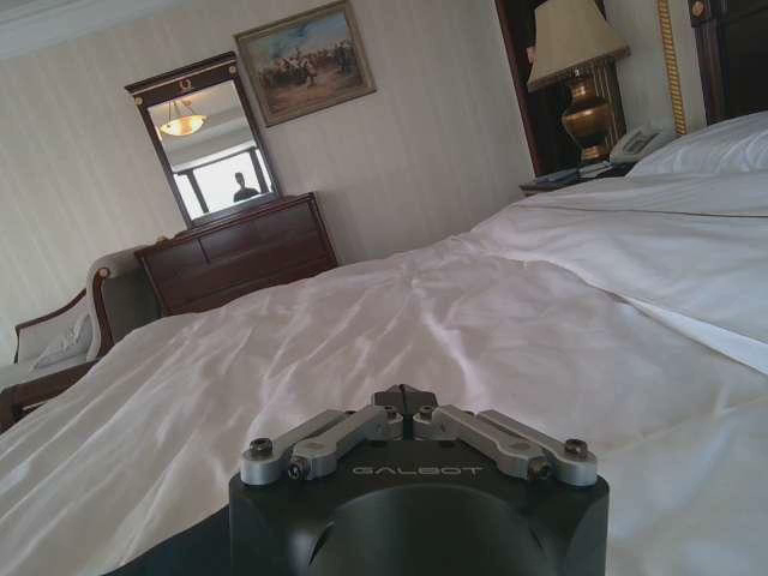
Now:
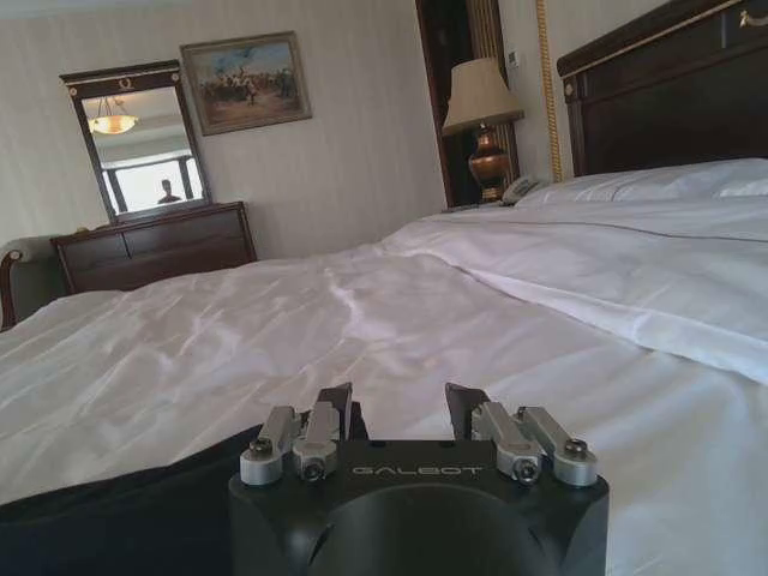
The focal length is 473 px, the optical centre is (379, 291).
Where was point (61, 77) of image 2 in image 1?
[126, 88]
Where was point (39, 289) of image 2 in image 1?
[130, 302]
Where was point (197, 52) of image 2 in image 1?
[251, 39]
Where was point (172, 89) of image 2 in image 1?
[231, 82]
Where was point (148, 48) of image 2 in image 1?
[203, 44]
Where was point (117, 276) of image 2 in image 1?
[198, 282]
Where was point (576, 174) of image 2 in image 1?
[710, 119]
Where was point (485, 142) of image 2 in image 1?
[581, 92]
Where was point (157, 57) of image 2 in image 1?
[213, 51]
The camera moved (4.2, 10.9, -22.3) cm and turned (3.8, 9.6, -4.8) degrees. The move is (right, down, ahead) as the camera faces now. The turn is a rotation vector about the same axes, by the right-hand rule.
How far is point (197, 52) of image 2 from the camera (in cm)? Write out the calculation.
Same point in image 1: (251, 39)
Lens distortion: small
With the camera's turn undone = (251, 39) rotated by (-3.8, -9.6, 4.8) degrees = (189, 52)
Shift in x = 189 − 197 = -8 px, too small to triangulate
Depth ≈ 325.2 cm
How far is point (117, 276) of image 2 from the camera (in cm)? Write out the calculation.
Same point in image 1: (198, 282)
Lens distortion: small
With the camera's turn undone = (198, 282) rotated by (-3.8, -9.6, 4.8) degrees = (100, 294)
Shift in y = 294 − 276 = 18 px
Pixels from centre = 294 − 291 = 3 px
Depth = (focal length × move down − pixels from centre × move ahead) ÷ shift = (473 × 10.9 − 3 × (-22.3)) ÷ 18 = (5155.7 − (-66.9)) ÷ 18 = 5222.6 ÷ 18 = 290.1 cm
